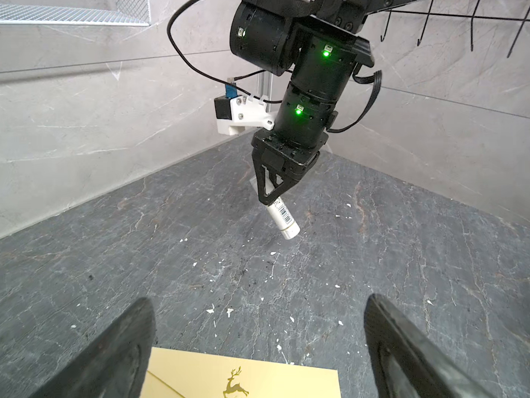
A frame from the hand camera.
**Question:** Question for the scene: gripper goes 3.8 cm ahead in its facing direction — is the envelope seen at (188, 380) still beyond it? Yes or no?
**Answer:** Yes

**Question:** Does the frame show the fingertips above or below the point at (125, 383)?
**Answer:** Above

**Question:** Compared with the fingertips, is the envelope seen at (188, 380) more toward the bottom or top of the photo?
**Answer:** Bottom

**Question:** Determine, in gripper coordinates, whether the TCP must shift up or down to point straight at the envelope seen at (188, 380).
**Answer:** Down

